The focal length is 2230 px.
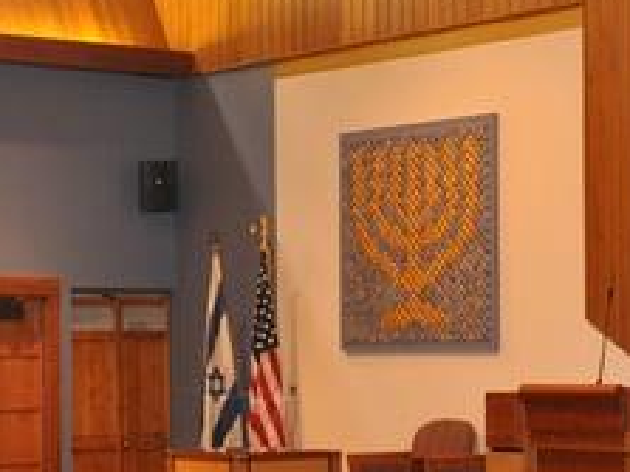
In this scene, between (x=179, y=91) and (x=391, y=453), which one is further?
(x=179, y=91)

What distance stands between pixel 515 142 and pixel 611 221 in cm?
93

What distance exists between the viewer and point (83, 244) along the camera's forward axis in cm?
1482

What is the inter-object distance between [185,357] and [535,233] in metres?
3.58

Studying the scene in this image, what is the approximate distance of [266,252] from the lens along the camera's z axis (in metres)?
14.2

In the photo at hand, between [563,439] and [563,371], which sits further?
[563,371]

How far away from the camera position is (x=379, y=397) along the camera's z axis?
13525 mm

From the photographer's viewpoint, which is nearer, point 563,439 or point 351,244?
point 563,439

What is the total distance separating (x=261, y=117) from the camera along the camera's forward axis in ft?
48.1

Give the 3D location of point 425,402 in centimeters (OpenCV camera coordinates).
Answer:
(65, 98, 1314)

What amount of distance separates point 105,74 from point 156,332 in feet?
5.89

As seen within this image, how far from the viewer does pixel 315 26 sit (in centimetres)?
1399

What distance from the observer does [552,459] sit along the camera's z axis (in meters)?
9.78

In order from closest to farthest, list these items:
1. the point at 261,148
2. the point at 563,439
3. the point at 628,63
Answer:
the point at 563,439 < the point at 628,63 < the point at 261,148

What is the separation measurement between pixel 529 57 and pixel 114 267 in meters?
3.74

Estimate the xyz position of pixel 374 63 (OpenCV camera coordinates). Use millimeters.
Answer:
(364, -1058, 13676)

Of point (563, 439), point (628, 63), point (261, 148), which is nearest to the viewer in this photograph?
point (563, 439)

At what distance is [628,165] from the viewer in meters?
11.8

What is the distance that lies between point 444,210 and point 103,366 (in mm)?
3288

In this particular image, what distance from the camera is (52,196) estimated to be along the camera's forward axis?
14.7m

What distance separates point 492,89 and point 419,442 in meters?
2.07

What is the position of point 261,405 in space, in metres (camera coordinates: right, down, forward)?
(-0.33, 1.04, 13.70)

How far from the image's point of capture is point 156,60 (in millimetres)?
15048
